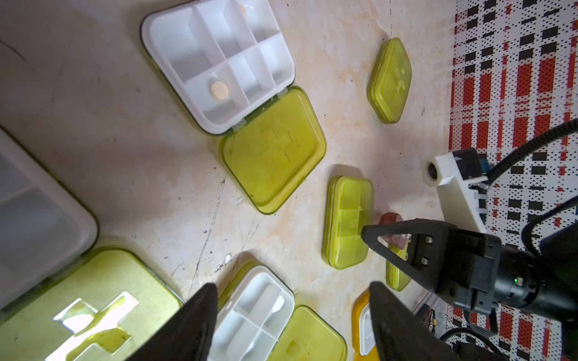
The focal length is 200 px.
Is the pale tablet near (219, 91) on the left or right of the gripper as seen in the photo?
Left.

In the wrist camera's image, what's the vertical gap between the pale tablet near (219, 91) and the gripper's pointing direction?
75 mm up.

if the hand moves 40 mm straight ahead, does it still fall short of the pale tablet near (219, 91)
Yep.

